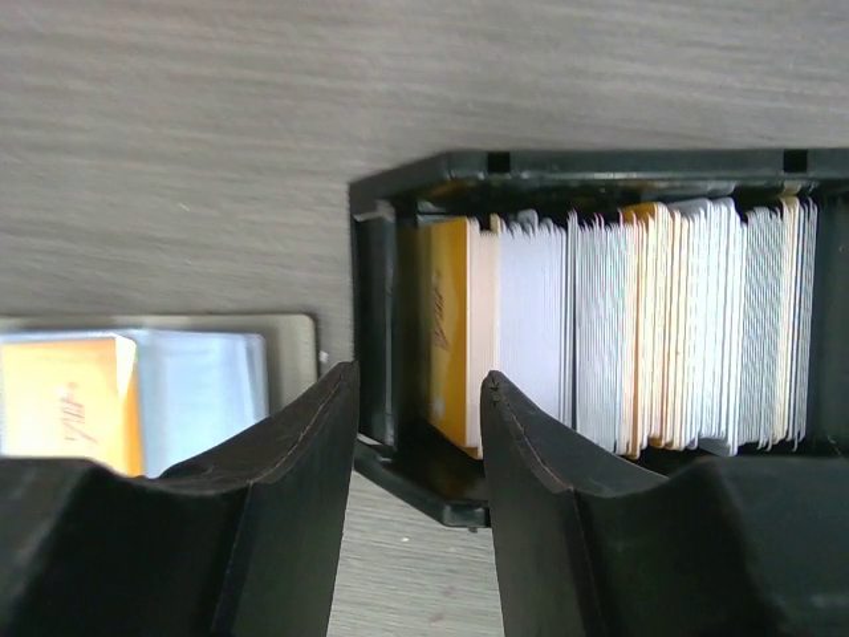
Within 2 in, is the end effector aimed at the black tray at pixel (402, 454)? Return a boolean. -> False
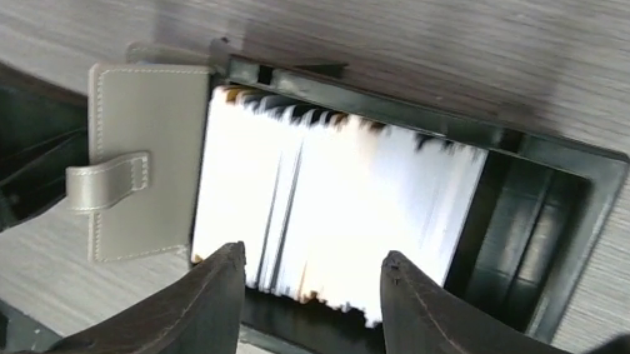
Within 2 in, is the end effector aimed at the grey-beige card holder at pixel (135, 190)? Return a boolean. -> False
